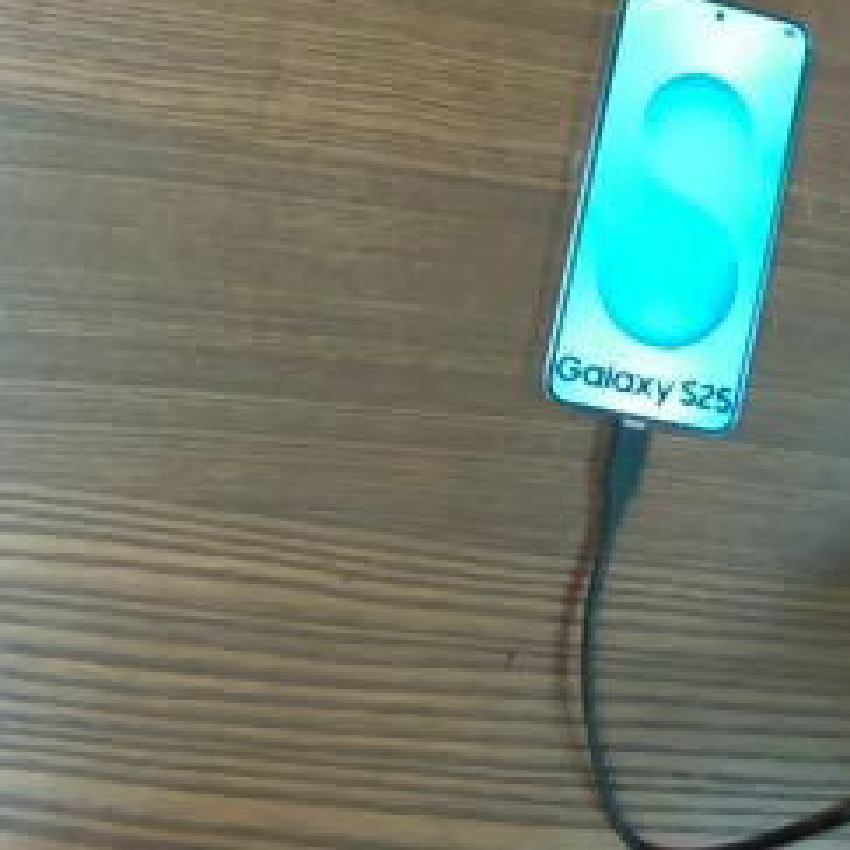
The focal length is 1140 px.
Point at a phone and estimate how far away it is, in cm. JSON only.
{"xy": [669, 257], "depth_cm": 39.2}
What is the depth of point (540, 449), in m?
0.390
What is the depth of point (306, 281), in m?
0.373
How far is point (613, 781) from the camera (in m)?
0.401
